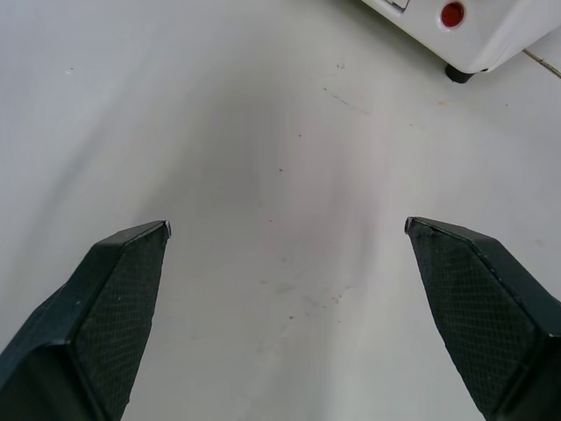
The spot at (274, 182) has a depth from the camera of 6.1 in.
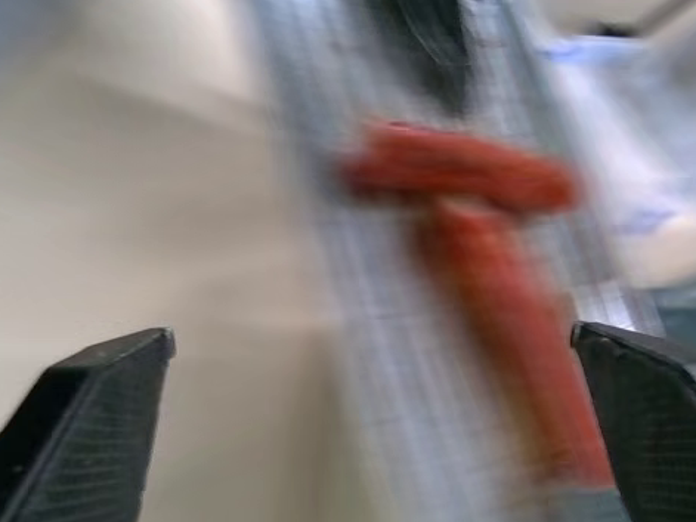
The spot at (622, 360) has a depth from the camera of 3.3 in.
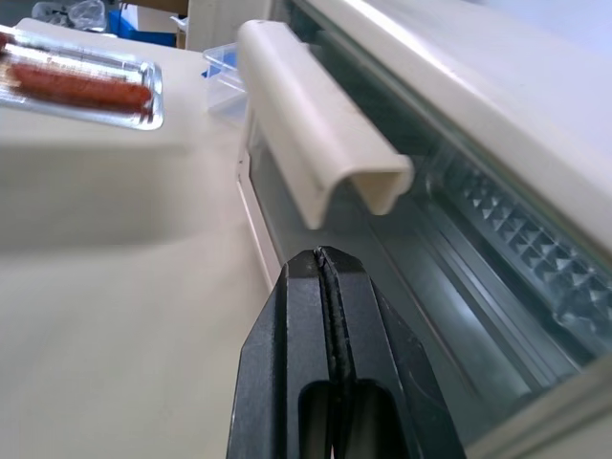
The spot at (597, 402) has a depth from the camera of 3.9 in.
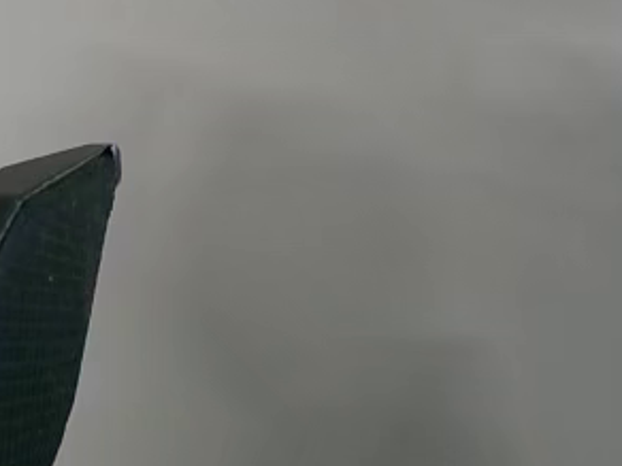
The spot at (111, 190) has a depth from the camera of 4.0 in.
